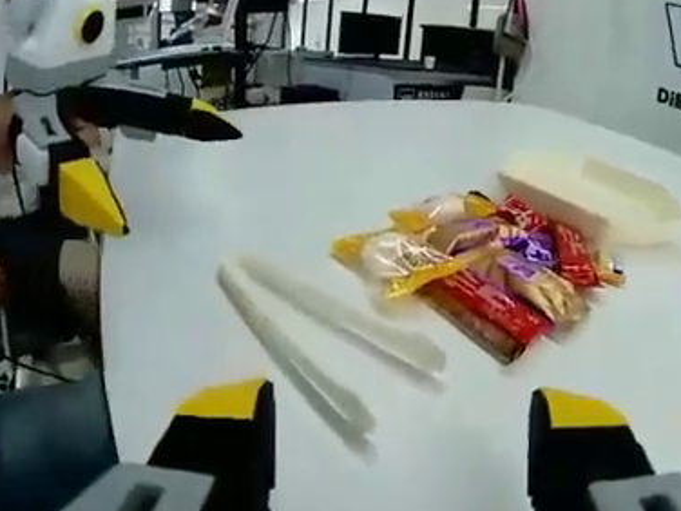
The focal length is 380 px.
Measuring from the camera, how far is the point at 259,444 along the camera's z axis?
84 mm

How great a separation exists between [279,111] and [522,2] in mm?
2352

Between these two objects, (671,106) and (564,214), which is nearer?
(564,214)

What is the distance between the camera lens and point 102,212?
146 mm

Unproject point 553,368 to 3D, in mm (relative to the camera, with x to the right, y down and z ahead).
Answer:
(100, 58, 158)

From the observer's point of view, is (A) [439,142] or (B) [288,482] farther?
(A) [439,142]

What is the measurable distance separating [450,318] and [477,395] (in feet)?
0.173

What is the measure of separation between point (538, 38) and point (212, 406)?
9.326 ft

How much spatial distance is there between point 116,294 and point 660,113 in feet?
9.154

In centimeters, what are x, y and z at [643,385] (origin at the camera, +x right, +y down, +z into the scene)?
(14.7, 7.1, 13.8)

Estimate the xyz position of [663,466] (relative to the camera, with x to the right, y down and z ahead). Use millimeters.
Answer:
(128, 95, 97)

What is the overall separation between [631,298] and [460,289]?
0.130 m

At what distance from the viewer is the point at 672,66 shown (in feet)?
4.882

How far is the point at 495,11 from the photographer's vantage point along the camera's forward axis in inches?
111.02

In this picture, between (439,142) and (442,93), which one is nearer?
(439,142)

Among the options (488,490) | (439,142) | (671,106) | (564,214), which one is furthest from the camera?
(671,106)

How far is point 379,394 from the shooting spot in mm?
153

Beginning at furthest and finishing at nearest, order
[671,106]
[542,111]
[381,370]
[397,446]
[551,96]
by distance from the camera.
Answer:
[551,96]
[671,106]
[542,111]
[381,370]
[397,446]

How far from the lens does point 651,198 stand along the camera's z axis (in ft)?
1.028

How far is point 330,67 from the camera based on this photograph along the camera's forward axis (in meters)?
2.451

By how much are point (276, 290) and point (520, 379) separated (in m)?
0.137

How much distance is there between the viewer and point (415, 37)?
12.128 ft

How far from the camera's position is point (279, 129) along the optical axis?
54.8 cm
